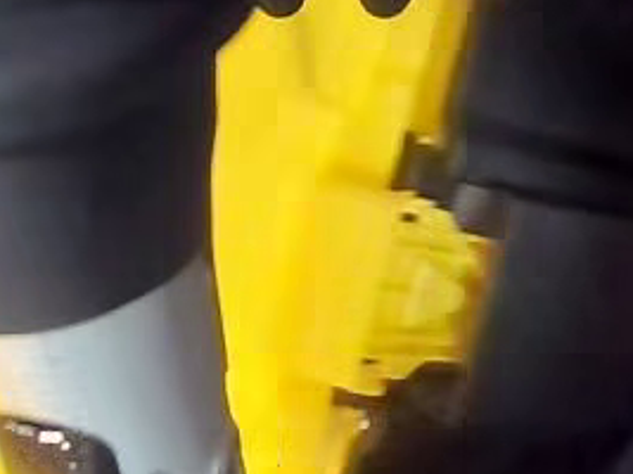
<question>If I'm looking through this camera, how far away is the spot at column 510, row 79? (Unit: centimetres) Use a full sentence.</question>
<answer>The estimated depth of the spot at column 510, row 79 from the camera is 31.6 centimetres.</answer>
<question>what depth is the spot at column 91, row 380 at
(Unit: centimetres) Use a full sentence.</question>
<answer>The distance between the lens and the spot at column 91, row 380 is 6.1 centimetres.</answer>
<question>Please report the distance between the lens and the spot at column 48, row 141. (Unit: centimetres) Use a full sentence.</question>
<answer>Looking through the camera, the spot at column 48, row 141 is about 5.2 centimetres away.</answer>
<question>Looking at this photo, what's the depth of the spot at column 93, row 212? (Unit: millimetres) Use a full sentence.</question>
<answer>In this image, the depth of the spot at column 93, row 212 is roughly 56 millimetres.</answer>
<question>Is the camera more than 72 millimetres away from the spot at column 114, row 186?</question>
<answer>No.</answer>
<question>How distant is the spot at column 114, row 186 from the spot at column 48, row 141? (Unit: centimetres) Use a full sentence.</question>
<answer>The distance of the spot at column 48, row 141 from the spot at column 114, row 186 is about 0.6 centimetres.</answer>
